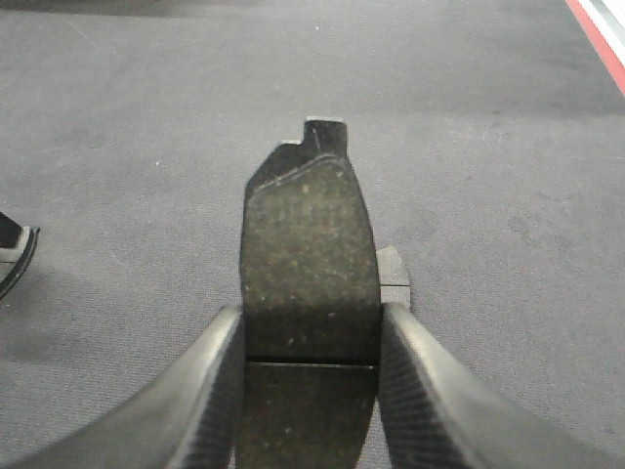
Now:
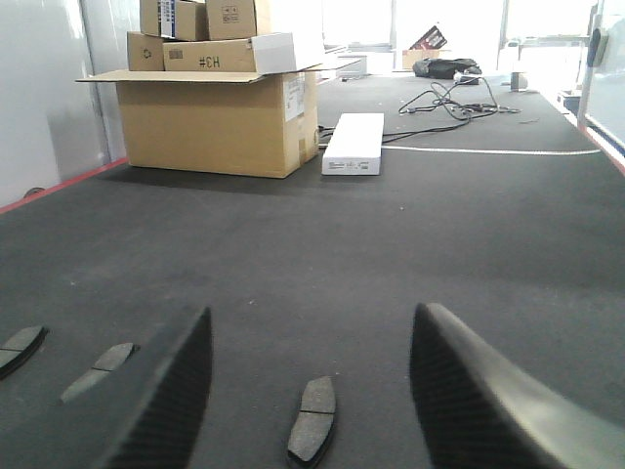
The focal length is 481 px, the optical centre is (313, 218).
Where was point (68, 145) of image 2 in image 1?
out of view
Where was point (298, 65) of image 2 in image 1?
out of view
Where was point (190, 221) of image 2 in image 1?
[71, 60]
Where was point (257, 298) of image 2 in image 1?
[164, 157]
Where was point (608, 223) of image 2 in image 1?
[528, 35]
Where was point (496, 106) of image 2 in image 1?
out of view
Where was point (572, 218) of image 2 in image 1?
[493, 31]
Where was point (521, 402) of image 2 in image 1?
on the gripper
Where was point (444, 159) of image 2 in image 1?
out of view
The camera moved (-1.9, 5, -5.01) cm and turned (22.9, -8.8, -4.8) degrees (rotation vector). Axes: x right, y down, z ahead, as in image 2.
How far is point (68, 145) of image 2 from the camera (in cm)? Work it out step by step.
In image 1: out of view, so can't triangulate
Depth by eye ≈ 127.4 cm
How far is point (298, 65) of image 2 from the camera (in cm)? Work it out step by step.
In image 1: out of view, so can't triangulate
Depth by eye ≈ 101.6 cm
